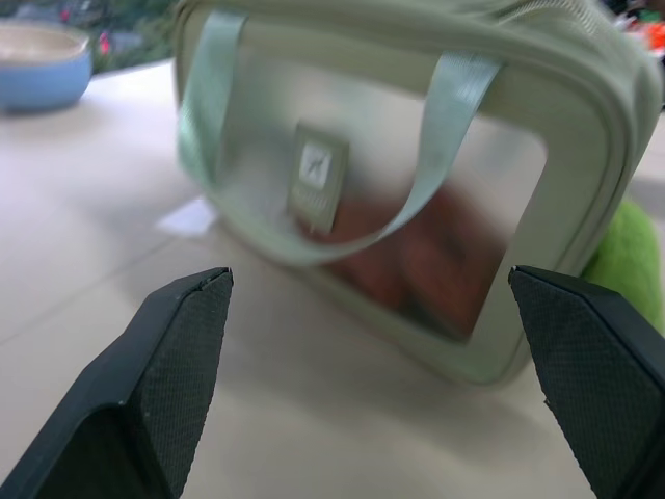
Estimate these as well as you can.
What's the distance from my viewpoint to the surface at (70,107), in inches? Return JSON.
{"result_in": 20.1}
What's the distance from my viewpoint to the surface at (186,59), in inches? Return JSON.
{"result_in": 9.3}
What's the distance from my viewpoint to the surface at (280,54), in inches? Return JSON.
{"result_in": 7.5}
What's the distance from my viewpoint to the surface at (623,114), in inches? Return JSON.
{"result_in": 4.7}
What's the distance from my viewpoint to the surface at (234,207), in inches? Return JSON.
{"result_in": 8.9}
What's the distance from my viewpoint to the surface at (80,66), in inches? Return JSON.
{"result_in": 19.2}
